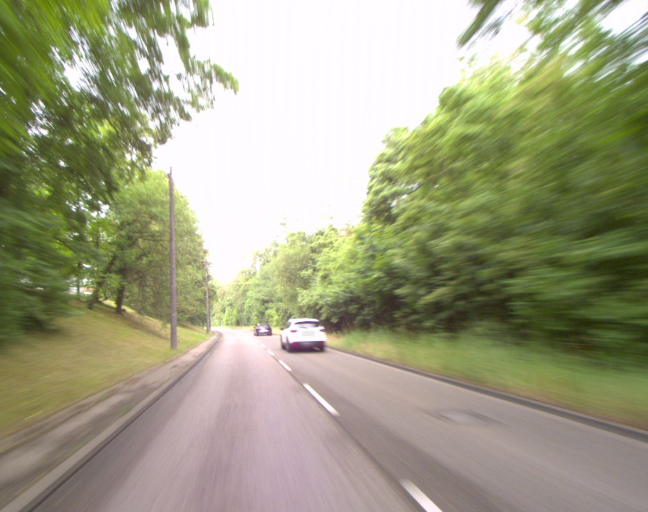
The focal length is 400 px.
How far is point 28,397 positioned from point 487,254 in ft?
35.1

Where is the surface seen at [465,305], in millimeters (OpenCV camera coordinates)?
(3896, 1490, 12438)

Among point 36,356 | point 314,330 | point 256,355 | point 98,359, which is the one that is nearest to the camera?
point 36,356

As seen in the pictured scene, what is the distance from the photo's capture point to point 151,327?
88.4ft

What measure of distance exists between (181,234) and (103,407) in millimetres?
21739

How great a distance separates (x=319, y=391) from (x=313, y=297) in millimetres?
19840

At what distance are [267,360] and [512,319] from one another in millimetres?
8976

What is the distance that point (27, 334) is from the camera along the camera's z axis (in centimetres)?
1007

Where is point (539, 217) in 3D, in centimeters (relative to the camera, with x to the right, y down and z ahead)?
(482, -77, 1083)

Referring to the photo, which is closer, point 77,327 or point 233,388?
point 233,388

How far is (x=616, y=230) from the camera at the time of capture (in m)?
10.3

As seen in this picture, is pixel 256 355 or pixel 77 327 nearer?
pixel 77 327

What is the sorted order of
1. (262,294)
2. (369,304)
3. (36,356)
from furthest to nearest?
(262,294) → (369,304) → (36,356)

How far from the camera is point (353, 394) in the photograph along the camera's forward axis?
8.74m

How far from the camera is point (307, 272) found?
3153 cm

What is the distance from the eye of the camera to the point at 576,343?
8806 mm

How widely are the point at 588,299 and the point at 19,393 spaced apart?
411 inches

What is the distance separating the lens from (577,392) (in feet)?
22.4

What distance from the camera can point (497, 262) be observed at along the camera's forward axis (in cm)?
1129

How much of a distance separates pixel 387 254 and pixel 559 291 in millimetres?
10413

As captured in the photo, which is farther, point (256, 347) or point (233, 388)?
point (256, 347)

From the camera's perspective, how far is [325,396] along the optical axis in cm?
853

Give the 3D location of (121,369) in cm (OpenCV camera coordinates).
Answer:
(-612, 332, 1077)
